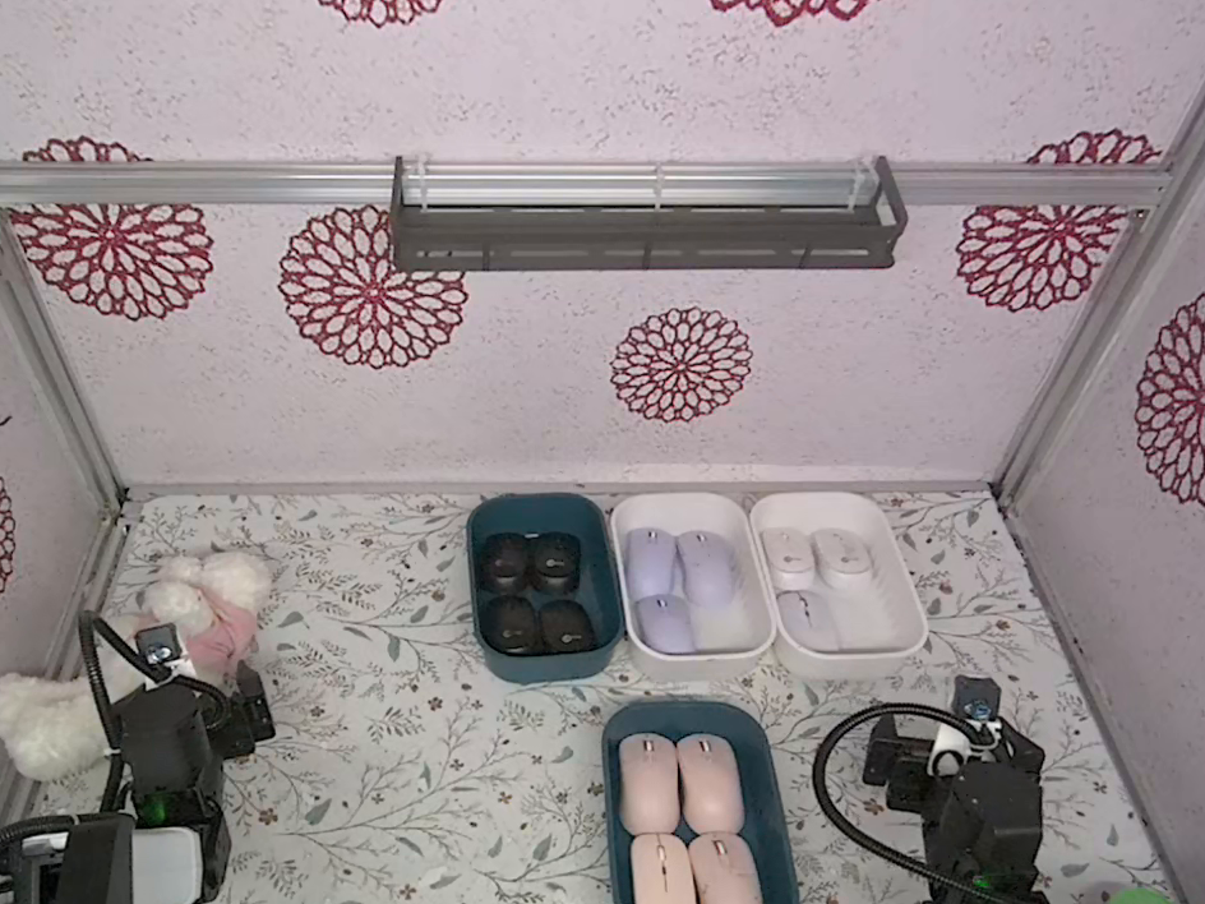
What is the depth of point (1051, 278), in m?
1.058
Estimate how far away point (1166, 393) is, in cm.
99.5
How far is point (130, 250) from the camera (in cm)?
101.5
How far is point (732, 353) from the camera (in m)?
1.135
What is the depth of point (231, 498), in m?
1.235
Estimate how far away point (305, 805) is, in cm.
96.4
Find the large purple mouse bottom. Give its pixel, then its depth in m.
(711, 563), 1.123 m
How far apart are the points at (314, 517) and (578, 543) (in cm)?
34.2
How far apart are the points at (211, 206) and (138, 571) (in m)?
0.449
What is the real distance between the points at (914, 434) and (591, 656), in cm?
54.0
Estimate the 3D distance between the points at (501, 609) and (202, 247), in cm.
51.0
